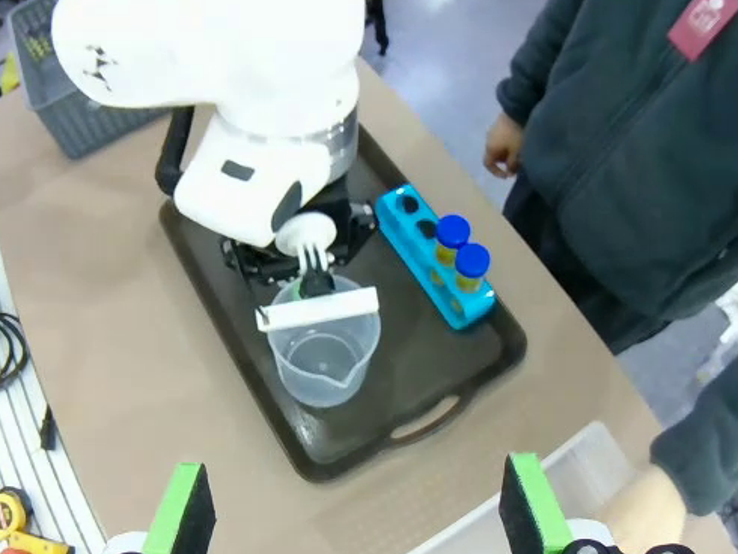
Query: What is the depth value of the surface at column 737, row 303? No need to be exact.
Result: About 1.57 m.
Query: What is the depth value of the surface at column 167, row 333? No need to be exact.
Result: About 0.60 m.
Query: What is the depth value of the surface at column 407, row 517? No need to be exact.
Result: About 0.52 m.
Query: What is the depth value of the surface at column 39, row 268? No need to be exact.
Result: About 0.63 m.
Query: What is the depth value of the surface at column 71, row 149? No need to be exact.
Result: About 0.68 m.
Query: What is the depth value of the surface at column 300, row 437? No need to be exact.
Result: About 0.55 m.
